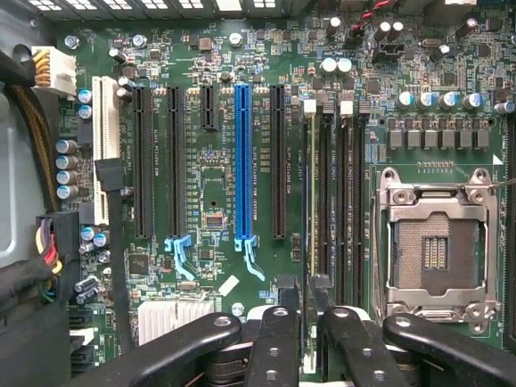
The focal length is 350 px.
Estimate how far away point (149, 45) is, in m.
0.216
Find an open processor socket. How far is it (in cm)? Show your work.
Location: (436, 249)
Edges: (374, 250), (496, 251)
Size in the image = sqrt((496 - 374)^2 + (251 - 250)^2) = 122 px
True size: about 7.7 cm
Distance from the camera = focal length * true size / size in the image = 350 * 7.7 / 122 = 22.1 cm
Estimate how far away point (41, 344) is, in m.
0.176
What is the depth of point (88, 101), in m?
0.209
